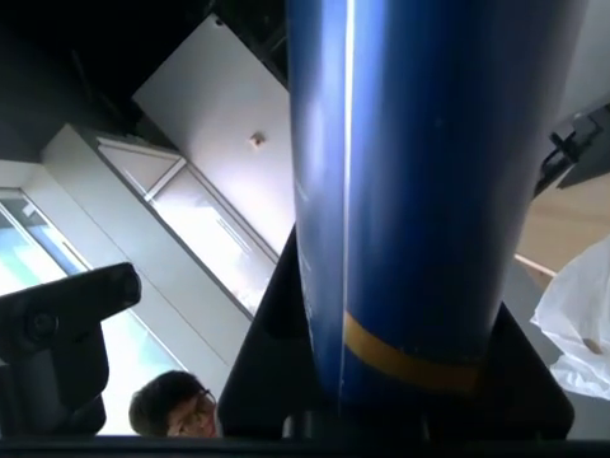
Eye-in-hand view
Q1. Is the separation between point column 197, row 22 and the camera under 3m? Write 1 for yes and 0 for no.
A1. 0

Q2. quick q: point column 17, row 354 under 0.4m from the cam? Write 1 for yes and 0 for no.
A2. 1

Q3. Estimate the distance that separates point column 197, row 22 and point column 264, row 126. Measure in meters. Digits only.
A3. 1.31

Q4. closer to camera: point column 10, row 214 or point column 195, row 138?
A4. point column 10, row 214

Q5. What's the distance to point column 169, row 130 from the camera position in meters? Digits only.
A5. 4.54

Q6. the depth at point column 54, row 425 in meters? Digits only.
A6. 0.22

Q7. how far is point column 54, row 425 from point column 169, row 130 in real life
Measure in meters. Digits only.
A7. 4.65

